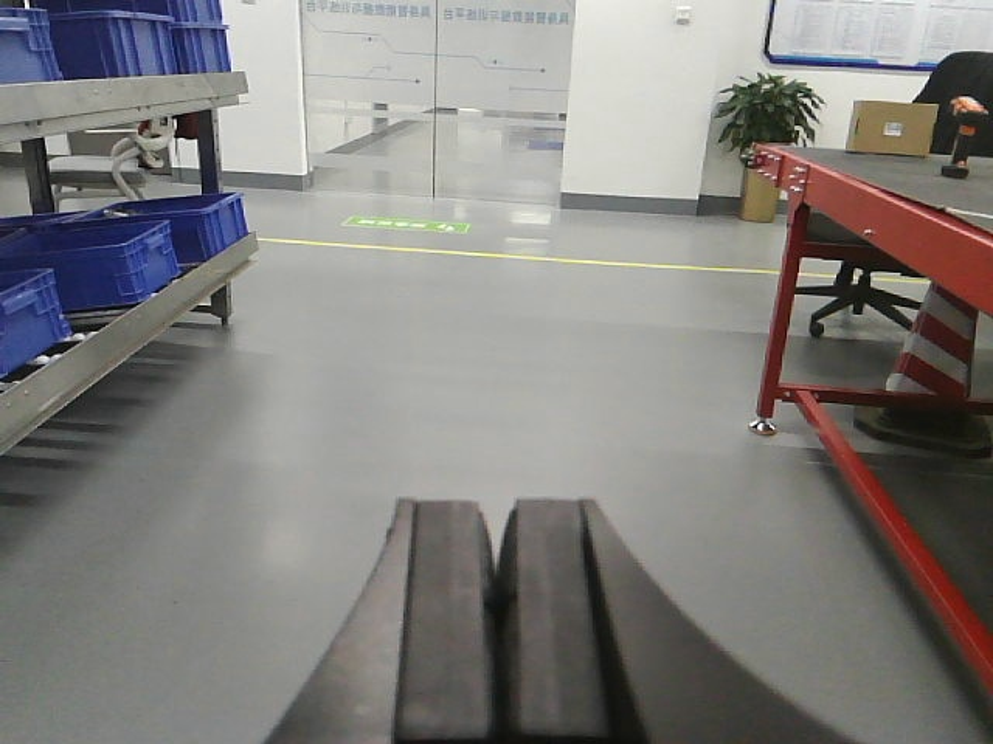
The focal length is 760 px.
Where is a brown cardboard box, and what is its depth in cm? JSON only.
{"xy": [888, 127], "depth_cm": 235.1}
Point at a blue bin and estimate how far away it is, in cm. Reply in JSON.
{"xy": [33, 324], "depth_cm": 168.3}
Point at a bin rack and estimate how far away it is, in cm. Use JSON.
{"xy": [36, 109], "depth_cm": 149.9}
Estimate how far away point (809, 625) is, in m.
1.499
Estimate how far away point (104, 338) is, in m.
1.781
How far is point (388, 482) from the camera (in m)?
1.911
